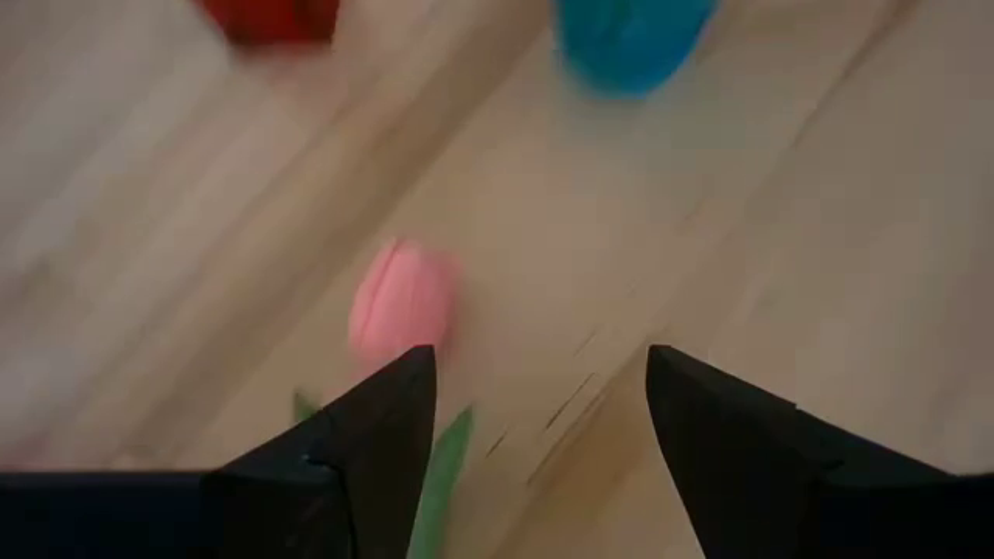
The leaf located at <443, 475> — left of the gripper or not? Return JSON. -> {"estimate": true}
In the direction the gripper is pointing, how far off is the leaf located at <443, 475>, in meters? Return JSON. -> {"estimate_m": 0.050}
